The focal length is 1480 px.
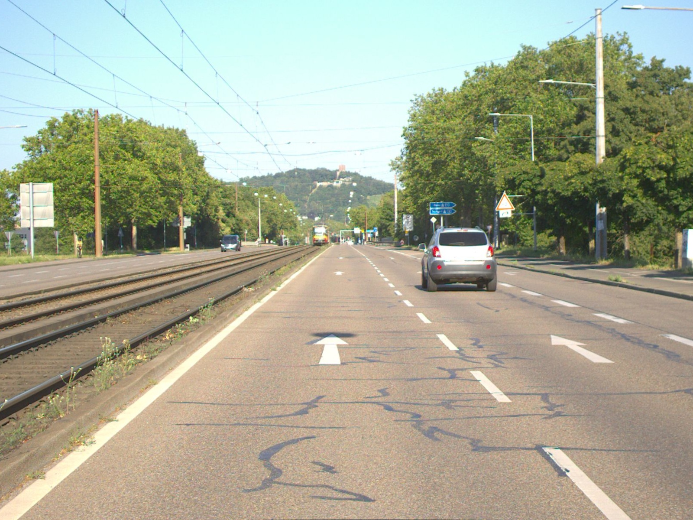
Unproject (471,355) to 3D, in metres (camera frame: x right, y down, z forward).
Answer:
(1.53, 1.16, 18.13)

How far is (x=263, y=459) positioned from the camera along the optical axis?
9908 mm

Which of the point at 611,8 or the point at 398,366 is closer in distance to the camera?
the point at 398,366

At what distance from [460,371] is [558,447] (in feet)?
18.6

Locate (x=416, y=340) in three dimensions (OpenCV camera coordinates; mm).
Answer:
(976, 1112, 20674)

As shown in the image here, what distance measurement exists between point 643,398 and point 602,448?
3.17 meters

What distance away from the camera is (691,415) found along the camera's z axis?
1234 centimetres

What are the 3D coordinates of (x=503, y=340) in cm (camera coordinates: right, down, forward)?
(215, 110, 2031)

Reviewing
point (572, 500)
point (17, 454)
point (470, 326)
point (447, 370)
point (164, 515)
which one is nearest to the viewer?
point (164, 515)

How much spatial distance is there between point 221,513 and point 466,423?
416 centimetres

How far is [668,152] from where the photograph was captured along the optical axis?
50.1 m

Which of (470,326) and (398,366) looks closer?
(398,366)

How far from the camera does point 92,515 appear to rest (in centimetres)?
788

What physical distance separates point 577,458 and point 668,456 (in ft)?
2.02

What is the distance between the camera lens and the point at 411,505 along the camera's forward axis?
832 cm

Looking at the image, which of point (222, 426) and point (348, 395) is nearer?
point (222, 426)

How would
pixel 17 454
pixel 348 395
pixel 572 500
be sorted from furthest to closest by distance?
pixel 348 395, pixel 17 454, pixel 572 500

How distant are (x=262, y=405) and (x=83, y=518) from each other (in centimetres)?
517

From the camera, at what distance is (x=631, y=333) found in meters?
22.1

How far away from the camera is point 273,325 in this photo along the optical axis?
931 inches

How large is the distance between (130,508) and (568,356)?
1049 centimetres

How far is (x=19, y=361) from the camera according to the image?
61.9 ft

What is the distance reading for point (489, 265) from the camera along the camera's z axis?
1497 inches
